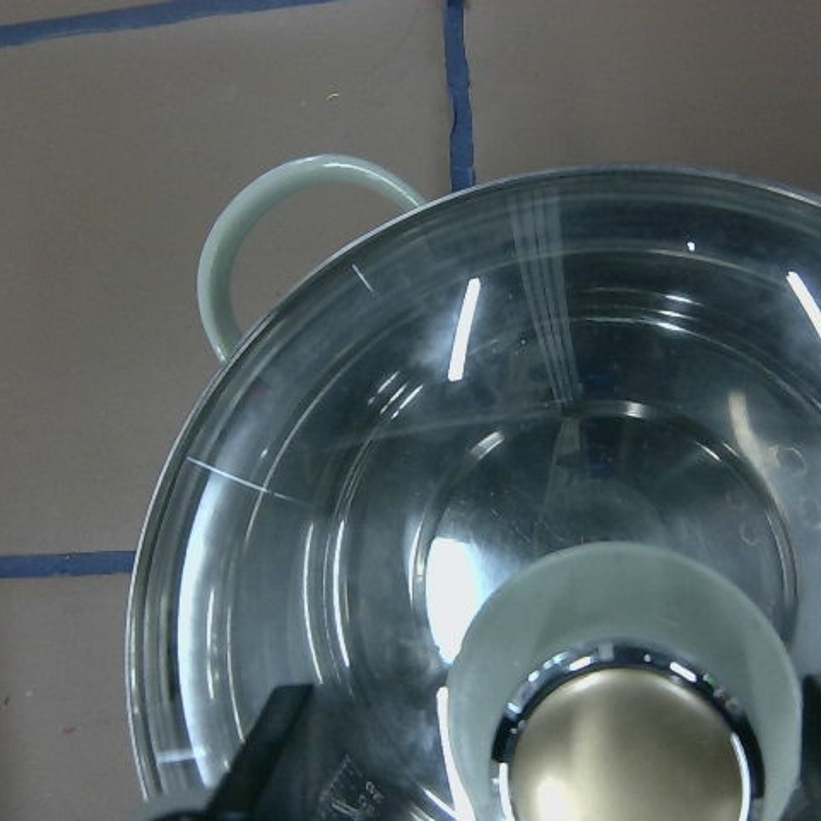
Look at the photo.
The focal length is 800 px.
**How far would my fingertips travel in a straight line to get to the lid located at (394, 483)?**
11.9 centimeters in a straight line.

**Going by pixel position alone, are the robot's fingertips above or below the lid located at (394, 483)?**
In the camera image, the robot's fingertips are below the lid located at (394, 483).

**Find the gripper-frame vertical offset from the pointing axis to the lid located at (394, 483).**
It's 2.2 centimeters up in the gripper's frame.

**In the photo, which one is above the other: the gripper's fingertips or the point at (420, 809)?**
The gripper's fingertips appear above the point at (420, 809) in the photo.

